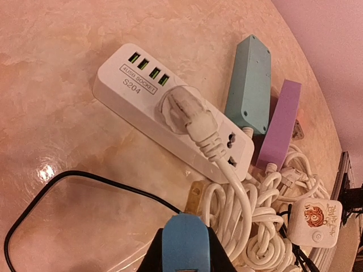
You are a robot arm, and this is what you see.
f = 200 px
**How big is the depth gap between point [319, 65] and the blue plug near [184, 249] (millimetres)? Number only.**
439

**depth of the white plug near [190, 113]
(in millimetres) Number only.**
120

**Can you estimate how far the white plug near [190, 113] is from the blue plug near [184, 249] (millimetres)? Number only.**
79

**Give the depth of the white power strip near [148, 116] relative to the camera. (in millimetres) Number only.**
149

